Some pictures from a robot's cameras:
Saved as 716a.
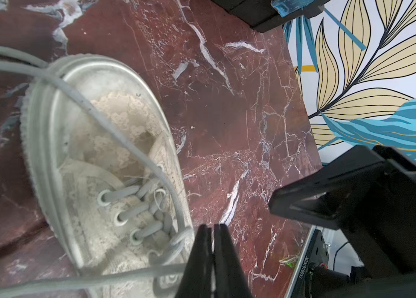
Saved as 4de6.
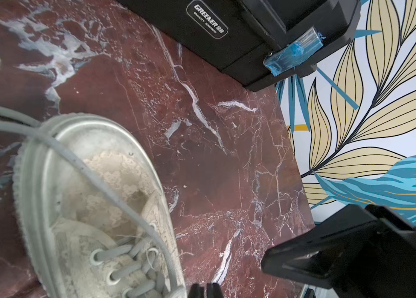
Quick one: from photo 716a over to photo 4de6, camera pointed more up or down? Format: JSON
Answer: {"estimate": "up"}
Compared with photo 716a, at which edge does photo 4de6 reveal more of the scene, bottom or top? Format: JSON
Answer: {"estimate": "top"}
